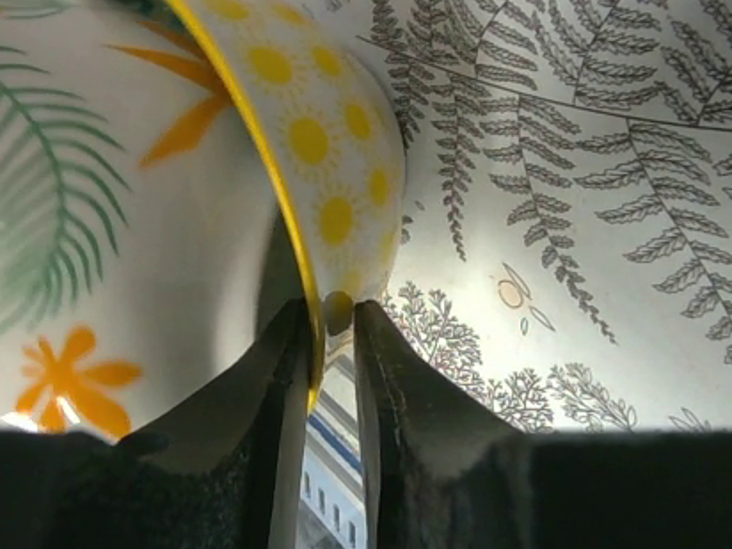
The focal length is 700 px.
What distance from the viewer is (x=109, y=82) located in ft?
0.391

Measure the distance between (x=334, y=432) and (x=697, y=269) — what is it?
0.182 metres

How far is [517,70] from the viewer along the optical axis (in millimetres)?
141

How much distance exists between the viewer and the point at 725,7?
4.19 inches

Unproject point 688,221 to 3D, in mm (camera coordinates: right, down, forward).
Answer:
(58, -10, 126)

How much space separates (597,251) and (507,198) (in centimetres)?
2.4

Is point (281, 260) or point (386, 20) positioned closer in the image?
point (281, 260)

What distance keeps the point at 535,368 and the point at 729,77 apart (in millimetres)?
86

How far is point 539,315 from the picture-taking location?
16.6 cm

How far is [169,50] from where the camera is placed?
0.418 feet

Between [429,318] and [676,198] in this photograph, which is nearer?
[676,198]

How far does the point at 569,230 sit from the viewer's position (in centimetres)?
14.8

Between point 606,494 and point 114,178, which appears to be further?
point 114,178

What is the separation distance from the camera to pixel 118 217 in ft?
0.383

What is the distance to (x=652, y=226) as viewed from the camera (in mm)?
133

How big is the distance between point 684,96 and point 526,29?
3.4 cm

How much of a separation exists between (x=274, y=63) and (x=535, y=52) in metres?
0.052

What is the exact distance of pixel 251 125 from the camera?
0.122 meters

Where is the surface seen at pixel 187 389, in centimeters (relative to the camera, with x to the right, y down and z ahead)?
(-3.2, 2.1, 12.5)

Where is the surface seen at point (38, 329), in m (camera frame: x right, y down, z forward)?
(-0.056, 0.009, 0.117)

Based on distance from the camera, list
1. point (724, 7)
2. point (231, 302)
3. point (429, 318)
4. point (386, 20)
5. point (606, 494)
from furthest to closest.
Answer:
point (429, 318)
point (386, 20)
point (231, 302)
point (724, 7)
point (606, 494)

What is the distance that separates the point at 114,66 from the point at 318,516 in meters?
0.260

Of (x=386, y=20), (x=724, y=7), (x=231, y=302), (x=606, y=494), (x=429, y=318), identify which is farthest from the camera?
(x=429, y=318)
